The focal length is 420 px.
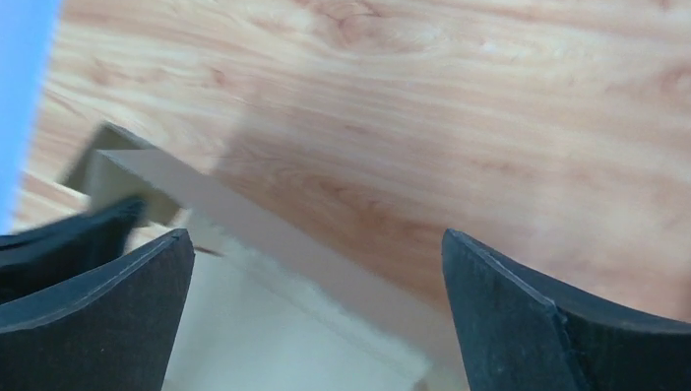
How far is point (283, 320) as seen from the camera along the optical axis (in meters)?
0.468

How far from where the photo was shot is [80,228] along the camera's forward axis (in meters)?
0.254

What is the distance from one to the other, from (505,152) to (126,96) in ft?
1.506

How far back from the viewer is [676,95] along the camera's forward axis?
1.231 feet

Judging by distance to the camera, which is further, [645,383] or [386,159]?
[386,159]

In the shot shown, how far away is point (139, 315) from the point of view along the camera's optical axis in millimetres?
104

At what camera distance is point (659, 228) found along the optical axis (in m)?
0.378

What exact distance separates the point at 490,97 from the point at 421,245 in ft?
0.518

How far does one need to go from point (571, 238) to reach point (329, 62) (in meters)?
0.294

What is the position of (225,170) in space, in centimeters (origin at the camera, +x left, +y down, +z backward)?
(14.1, -2.9, -48.8)

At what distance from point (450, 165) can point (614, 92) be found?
0.504ft

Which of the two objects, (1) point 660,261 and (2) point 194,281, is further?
(2) point 194,281

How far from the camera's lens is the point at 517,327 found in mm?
95

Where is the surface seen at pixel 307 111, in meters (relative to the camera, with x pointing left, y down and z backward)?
(0.042, -0.092, -0.461)

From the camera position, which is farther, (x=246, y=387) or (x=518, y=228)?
(x=246, y=387)

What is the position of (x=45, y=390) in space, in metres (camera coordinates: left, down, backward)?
(0.051, 0.033, -0.068)

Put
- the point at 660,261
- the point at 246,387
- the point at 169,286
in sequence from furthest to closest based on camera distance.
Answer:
the point at 246,387 > the point at 660,261 > the point at 169,286

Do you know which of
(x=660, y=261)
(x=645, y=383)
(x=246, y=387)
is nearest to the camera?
(x=645, y=383)

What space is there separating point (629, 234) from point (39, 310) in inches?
17.07

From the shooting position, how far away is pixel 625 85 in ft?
1.263

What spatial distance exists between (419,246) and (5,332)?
15.45 inches

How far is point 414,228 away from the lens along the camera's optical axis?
431 millimetres

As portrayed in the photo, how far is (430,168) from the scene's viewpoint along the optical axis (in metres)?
0.427
